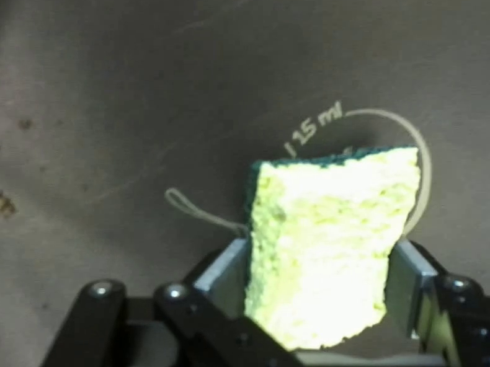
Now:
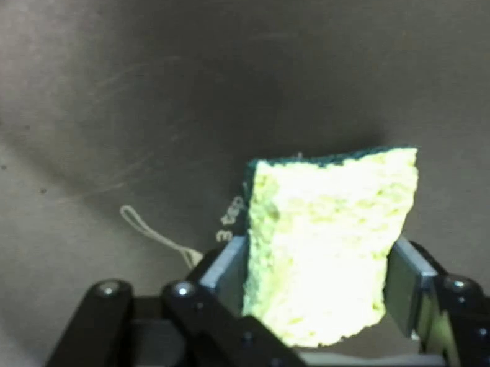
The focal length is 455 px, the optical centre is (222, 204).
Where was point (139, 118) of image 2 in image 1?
[169, 96]
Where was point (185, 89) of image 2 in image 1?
[210, 58]
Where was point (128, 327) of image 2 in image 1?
on the gripper
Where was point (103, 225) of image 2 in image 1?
[147, 214]
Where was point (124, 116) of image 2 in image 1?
[154, 96]
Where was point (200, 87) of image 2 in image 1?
[225, 53]
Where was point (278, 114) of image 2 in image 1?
[307, 69]
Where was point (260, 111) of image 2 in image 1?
[289, 69]
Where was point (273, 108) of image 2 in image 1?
[301, 63]
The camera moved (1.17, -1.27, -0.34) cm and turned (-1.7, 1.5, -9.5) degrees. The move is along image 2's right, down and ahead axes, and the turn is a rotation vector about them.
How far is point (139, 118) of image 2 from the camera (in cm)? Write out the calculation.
In image 1: (169, 96)
Lens distortion: small
Corrected for the turn = (169, 96) rotated by (1.7, -1.5, 9.5) degrees = (176, 73)
Parallax in y = 73 − 118 = -45 px
Pixels from centre = 73 − 204 = -131 px
Depth = (focal length × move down − pixels from centre × move ahead) ÷ parallax = (455 × (-1.27) − (-131) × (-0.34)) ÷ (-45) = (-577.85 − 44.54) ÷ (-45) = -622.39 ÷ (-45) = 13.8 cm
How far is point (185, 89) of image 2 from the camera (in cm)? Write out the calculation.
In image 1: (210, 58)
Lens distortion: small
Corrected for the turn = (210, 58) rotated by (1.7, -1.5, 9.5) degrees = (224, 42)
Parallax in y = 42 − 89 = -47 px
Pixels from centre = 42 − 204 = -162 px
Depth = (focal length × move down − pixels from centre × move ahead) ÷ parallax = (455 × (-1.27) − (-162) × (-0.34)) ÷ (-47) = (-577.85 − 55.08) ÷ (-47) = -632.93 ÷ (-47) = 13.5 cm
